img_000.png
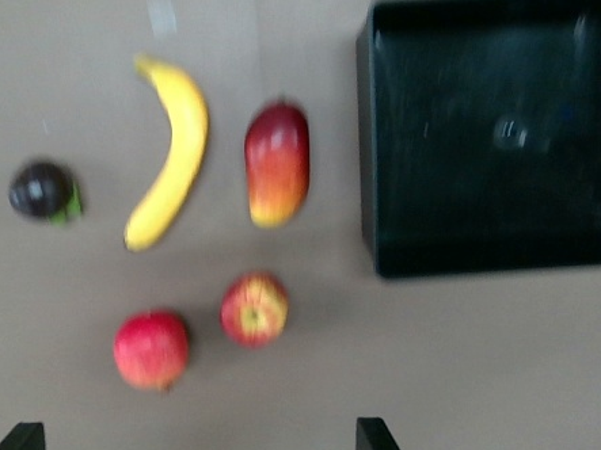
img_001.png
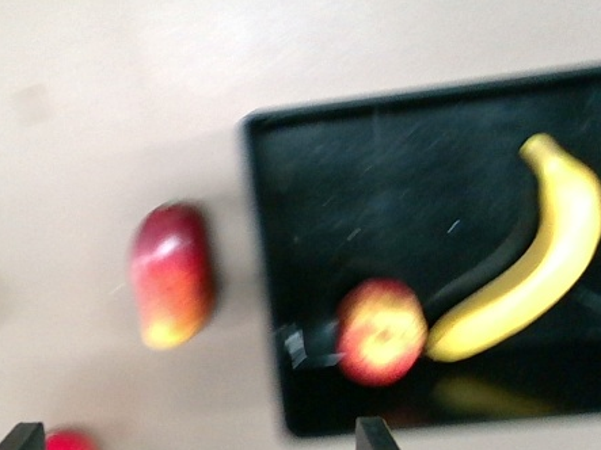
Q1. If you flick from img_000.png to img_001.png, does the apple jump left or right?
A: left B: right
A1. B: right

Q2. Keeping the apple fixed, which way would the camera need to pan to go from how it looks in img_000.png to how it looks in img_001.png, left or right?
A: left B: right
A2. A: left

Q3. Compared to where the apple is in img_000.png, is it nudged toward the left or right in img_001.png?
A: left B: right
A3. B: right

